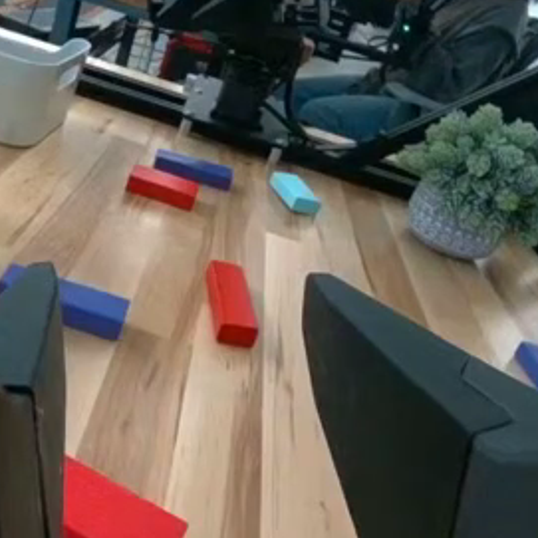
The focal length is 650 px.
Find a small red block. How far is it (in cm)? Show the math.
Pixel: (151, 181)
Edges: (129, 176), (195, 197)
Size in the image = √((195 - 129)² + (197 - 176)²) = 69 px
Physical size ≈ 6.0 cm
Depth = focal length × physical size / size in the image = 650 × 6.0 / 69 = 56.5 cm
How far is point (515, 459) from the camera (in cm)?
5.1
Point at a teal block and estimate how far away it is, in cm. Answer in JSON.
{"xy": [292, 189], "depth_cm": 63.5}
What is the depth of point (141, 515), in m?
0.24
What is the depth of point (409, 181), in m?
0.75
